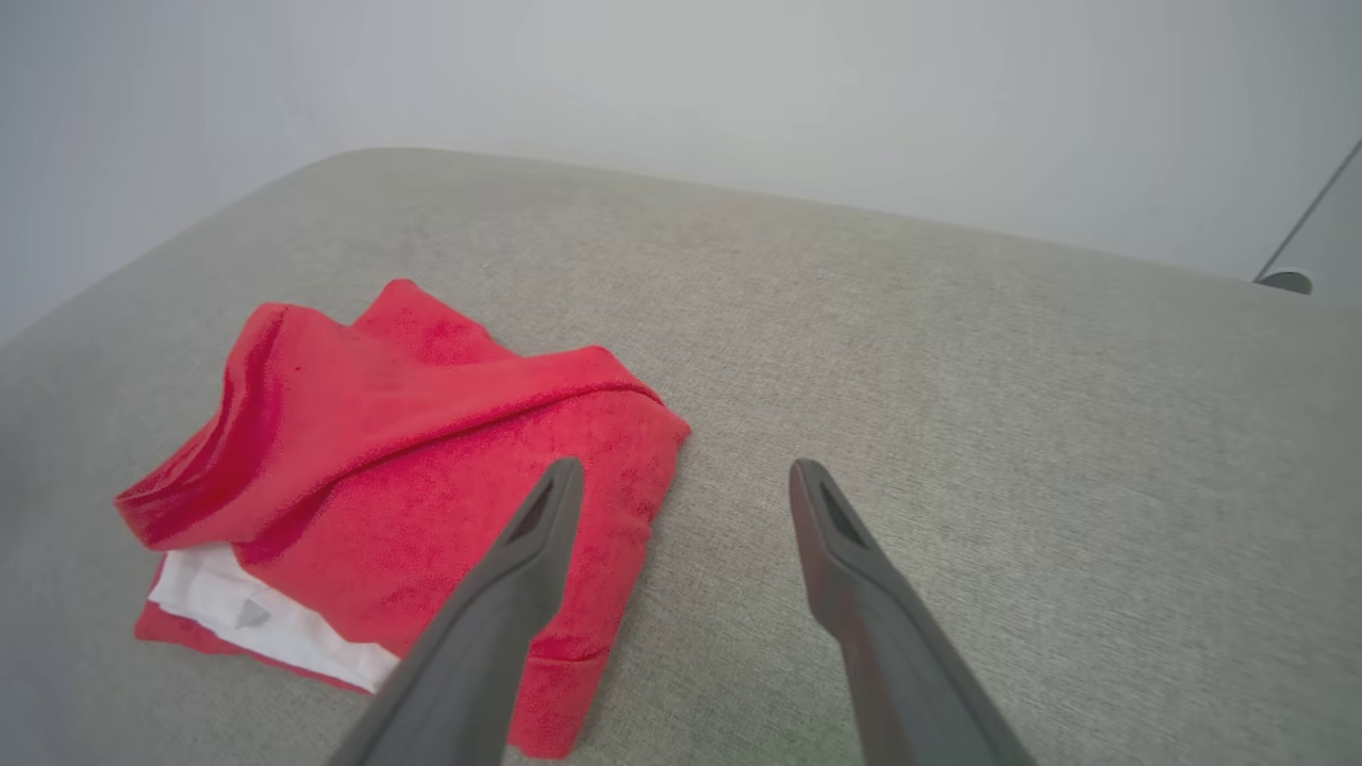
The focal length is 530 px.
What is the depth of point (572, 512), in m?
0.096
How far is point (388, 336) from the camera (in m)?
0.257
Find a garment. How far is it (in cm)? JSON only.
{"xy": [385, 434], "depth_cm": 17.8}
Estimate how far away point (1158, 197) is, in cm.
43.8
